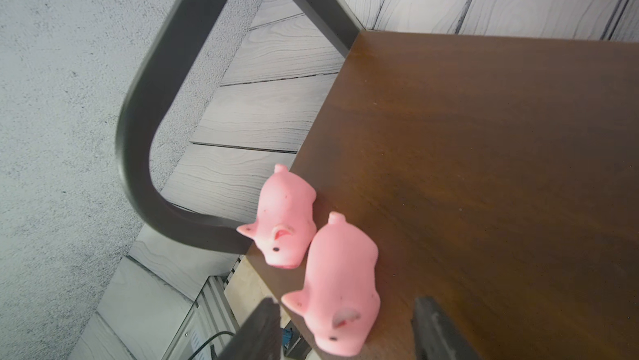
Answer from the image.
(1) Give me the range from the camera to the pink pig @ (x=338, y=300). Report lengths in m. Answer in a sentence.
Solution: From where the picture was taken, the pink pig @ (x=338, y=300) is about 0.10 m away.
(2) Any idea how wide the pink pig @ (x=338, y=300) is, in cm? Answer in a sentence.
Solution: The physical width of the pink pig @ (x=338, y=300) comes out to 3 cm.
